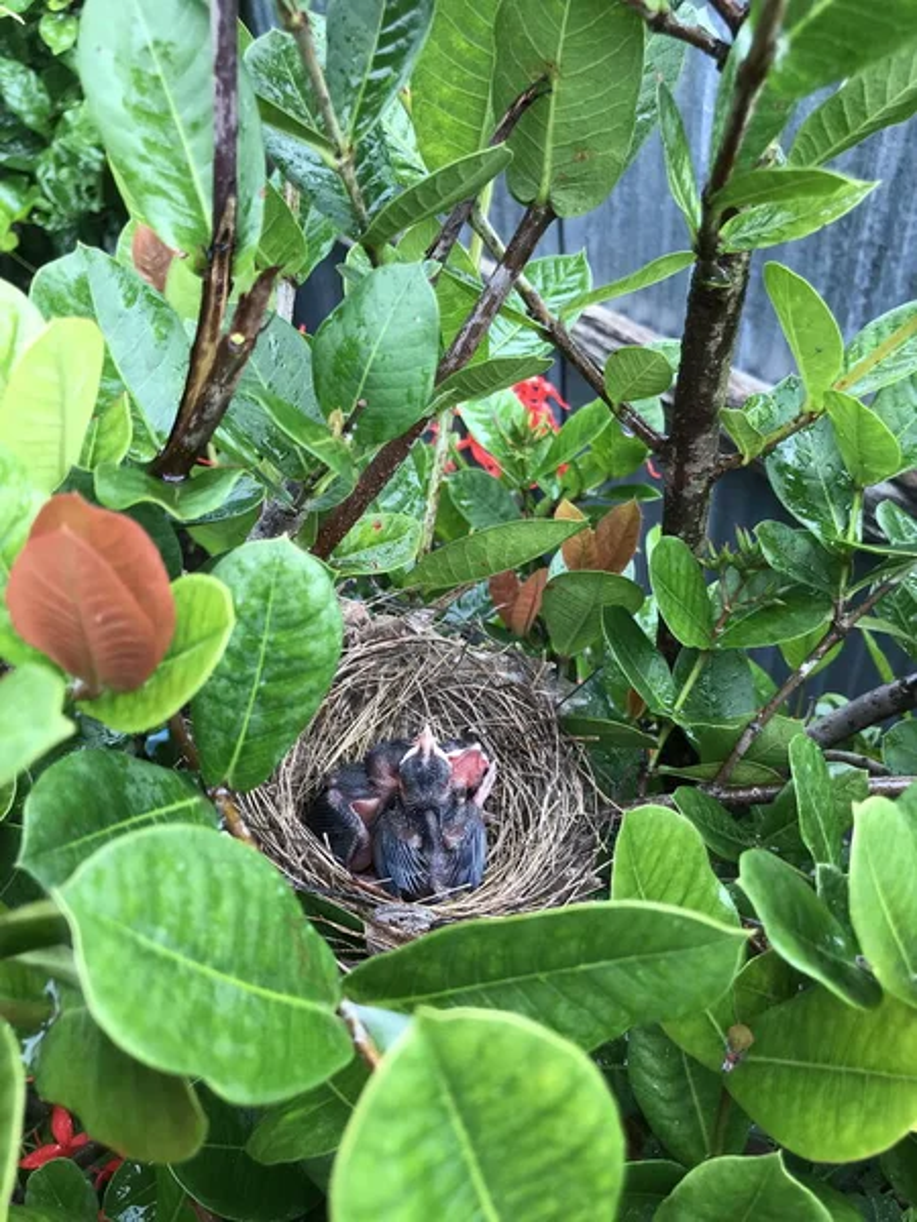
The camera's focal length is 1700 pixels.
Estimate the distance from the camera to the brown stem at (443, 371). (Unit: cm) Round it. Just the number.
53
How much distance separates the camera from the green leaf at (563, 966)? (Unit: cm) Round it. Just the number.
38
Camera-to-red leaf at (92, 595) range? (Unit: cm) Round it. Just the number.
38
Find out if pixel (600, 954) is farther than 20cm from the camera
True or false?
True.
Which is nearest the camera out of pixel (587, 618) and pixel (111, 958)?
pixel (111, 958)
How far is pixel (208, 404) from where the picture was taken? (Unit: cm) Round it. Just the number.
43
